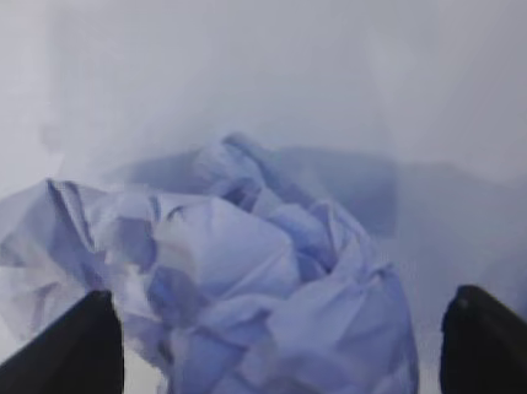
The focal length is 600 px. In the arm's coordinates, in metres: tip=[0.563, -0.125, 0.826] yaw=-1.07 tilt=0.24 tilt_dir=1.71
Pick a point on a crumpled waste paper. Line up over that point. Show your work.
Crumpled waste paper: pixel (258, 313)
Going straight down, the gripper lands at: (277, 305)
Error right in the image ≈ 0.002 m
Error up in the image ≈ 0.012 m
Image right, in the arm's axes = (cos(yaw), sin(yaw)) = (cos(-1.07), sin(-1.07)) = (0.480, -0.877)
Image up, in the arm's axes = (-sin(yaw), cos(yaw)) = (0.877, 0.480)
Move = error right × image right + error up × image up = 0.002 × (0.480, -0.877) + 0.012 × (0.877, 0.480) = (0.011, 0.004) m
Target = tip + move = (0.563, -0.125) + (0.011, 0.004) = (0.574, -0.121) m
Distance to move = √(0.011² + 0.004²) = 0.012 m
Lined up to begin with (within 0.02 m)? 0.012 < 0.02, so yes
